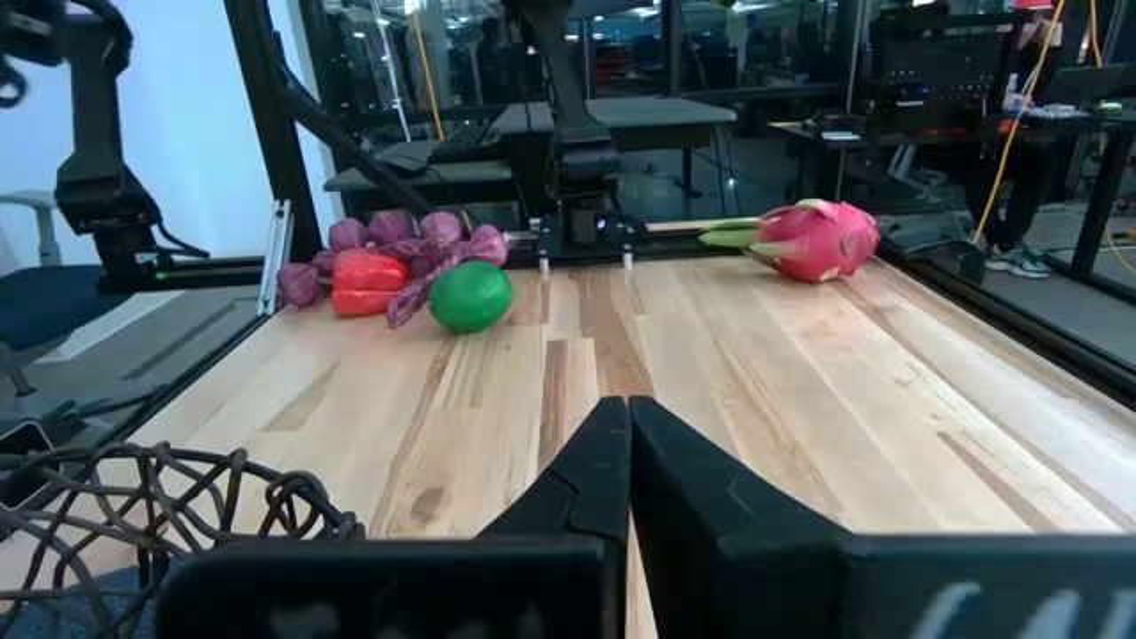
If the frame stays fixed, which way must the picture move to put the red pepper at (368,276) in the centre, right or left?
Right
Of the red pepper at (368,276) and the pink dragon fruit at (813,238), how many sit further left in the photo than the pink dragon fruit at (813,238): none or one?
One
